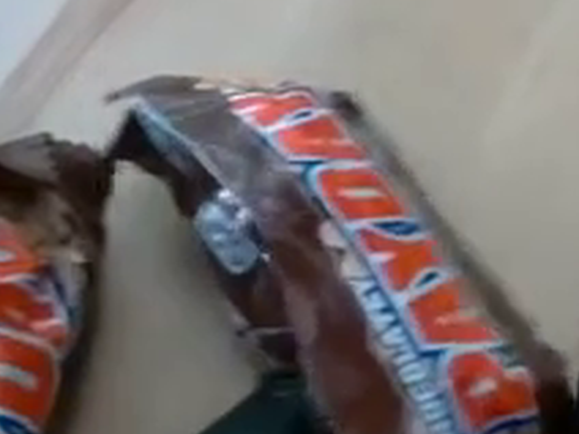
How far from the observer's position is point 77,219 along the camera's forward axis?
0.126m

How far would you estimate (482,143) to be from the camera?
0.138 metres

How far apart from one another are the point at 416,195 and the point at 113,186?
5.8 cm

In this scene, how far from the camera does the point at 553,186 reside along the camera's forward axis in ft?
0.427

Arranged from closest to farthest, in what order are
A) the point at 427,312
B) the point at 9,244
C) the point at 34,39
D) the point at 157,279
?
the point at 427,312 → the point at 9,244 → the point at 157,279 → the point at 34,39

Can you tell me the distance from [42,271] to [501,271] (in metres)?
0.062

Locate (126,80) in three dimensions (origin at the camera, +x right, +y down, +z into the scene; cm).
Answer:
(-2.9, -2.4, 16.3)

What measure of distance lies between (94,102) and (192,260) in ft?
0.139

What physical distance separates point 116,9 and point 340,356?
108mm

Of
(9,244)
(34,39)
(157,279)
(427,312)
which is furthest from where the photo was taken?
(34,39)

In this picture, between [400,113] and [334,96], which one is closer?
[334,96]

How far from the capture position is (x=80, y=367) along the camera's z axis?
5.02 inches

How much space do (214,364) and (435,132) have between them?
0.051 m

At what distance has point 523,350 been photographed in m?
0.091

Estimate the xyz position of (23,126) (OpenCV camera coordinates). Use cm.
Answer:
(-4.6, -1.6, 16.1)

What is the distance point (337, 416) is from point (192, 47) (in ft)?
0.310

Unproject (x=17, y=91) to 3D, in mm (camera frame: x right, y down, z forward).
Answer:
(-49, -23, 167)

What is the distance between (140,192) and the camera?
0.146 metres

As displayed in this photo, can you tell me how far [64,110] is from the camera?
0.162 m

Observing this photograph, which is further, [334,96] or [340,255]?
[334,96]

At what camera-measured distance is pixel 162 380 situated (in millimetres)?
123

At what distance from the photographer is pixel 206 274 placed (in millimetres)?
133

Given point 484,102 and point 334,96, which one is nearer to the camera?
point 334,96
